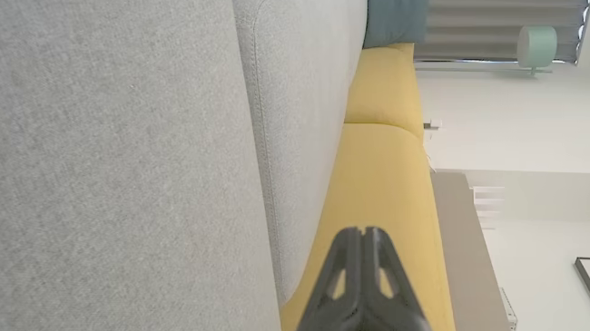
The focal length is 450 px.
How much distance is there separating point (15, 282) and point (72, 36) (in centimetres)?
9.7

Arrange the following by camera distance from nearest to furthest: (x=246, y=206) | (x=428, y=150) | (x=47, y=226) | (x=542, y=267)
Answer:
(x=47, y=226), (x=246, y=206), (x=542, y=267), (x=428, y=150)

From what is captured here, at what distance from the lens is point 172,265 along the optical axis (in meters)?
0.264

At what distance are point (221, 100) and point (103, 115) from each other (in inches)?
5.87

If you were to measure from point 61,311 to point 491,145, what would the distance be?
2.345m

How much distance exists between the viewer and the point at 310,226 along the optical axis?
2.926 ft

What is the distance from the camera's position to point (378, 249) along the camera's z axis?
0.301ft

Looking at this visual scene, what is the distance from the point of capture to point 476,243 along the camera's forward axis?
1.535 m

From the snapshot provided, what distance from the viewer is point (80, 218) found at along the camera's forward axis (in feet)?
0.638

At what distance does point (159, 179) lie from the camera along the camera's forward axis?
0.829ft

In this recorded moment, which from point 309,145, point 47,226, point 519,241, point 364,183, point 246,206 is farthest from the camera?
point 519,241

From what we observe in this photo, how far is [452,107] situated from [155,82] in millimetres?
2732

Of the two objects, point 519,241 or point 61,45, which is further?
point 519,241

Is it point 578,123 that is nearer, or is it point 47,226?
point 47,226

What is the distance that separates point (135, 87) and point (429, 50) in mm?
3769

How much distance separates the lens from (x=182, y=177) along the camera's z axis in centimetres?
28.0

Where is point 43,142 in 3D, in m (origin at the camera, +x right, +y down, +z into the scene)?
(-0.092, -0.008, 0.177)

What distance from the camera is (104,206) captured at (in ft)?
0.688

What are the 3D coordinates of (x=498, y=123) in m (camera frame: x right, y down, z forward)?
(1.191, -0.251, 2.495)

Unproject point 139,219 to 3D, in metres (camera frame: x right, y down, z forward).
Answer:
(-0.078, 0.028, 0.235)

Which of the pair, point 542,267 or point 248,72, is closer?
point 248,72

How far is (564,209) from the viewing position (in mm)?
2017

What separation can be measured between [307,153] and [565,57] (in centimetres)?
363.7
